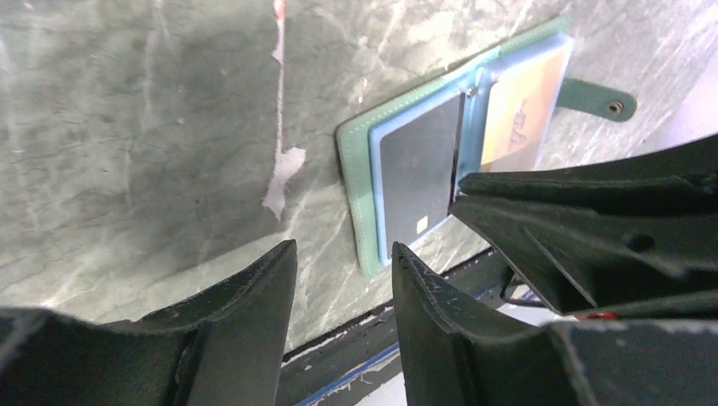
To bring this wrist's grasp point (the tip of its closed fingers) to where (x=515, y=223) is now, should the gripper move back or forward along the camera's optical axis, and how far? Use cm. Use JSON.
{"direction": "forward", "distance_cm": 2.0}

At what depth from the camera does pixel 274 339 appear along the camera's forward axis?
11.1 cm

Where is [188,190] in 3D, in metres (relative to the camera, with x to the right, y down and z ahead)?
(-0.058, -0.005, 0.124)

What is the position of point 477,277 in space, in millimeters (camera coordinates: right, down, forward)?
(114, 69, 348)

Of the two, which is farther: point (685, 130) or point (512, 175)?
point (685, 130)

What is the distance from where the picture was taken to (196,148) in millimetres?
118

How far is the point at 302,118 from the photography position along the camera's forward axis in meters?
0.137

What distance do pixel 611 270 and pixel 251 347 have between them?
0.156m

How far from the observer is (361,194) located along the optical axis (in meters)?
0.172

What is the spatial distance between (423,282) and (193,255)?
9.1cm

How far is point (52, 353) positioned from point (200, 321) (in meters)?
0.034

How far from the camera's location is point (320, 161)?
0.153m

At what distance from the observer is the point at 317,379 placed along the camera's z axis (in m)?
0.258

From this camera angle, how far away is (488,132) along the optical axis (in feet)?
0.627

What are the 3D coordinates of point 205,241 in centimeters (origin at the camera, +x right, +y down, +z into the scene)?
(-5.8, 1.4, 14.0)

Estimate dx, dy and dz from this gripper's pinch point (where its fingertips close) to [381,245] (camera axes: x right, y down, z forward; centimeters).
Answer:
(1.9, 0.5, 5.1)

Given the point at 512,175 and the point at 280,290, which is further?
the point at 512,175

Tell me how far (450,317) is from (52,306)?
0.125m

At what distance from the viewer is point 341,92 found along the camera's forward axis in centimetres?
14.1

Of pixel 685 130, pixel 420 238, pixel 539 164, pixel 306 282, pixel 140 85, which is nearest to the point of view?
pixel 140 85

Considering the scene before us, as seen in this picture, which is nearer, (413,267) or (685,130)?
(413,267)

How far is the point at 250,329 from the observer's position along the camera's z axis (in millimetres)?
86

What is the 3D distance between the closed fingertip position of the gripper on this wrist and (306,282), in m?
0.053

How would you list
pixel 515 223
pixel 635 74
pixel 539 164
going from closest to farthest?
1. pixel 515 223
2. pixel 539 164
3. pixel 635 74

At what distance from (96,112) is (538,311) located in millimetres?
480

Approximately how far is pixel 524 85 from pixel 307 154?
0.397 feet

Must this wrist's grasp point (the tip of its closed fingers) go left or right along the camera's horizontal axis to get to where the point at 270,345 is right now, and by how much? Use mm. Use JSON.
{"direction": "left", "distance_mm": 20}
